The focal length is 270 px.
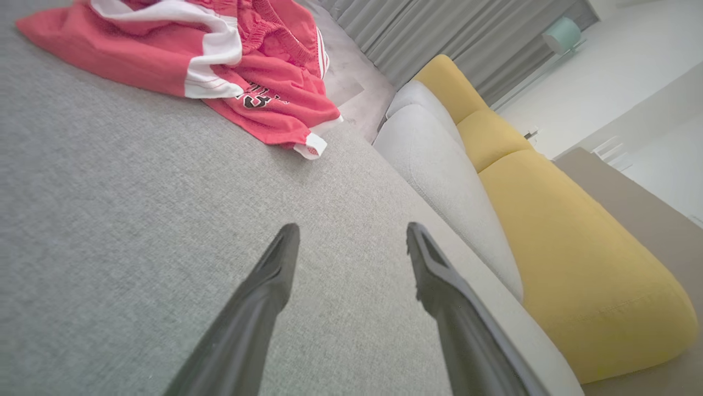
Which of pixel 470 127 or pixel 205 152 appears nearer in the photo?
pixel 205 152

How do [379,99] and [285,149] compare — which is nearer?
[285,149]

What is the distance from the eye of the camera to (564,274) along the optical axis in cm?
78.8

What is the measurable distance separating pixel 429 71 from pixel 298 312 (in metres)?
2.879

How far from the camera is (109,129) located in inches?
5.95

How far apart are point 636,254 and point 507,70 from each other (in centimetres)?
321.9

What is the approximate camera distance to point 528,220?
3.465ft

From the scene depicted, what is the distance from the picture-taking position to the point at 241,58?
0.773 feet

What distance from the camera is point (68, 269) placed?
11.1cm

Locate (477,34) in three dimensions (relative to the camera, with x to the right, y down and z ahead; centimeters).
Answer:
(145.3, -202.6, 302.9)

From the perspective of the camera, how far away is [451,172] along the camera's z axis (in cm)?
85.0

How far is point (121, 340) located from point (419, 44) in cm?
382.4

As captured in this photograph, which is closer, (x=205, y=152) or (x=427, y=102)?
(x=205, y=152)

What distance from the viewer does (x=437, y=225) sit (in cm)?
44.2

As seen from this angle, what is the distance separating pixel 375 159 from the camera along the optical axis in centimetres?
40.9

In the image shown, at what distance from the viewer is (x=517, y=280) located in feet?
2.564

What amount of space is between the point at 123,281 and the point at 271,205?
0.099 m

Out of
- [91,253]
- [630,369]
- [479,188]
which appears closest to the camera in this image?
[91,253]

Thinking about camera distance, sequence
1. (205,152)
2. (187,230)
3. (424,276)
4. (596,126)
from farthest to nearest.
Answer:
(596,126) > (205,152) > (187,230) > (424,276)

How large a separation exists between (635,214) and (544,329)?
782 mm

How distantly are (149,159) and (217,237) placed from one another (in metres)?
0.063

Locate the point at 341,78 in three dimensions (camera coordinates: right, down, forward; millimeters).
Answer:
(-77, -960, 1950)

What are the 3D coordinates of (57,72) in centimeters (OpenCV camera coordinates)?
(-17.6, -8.2, 14.8)
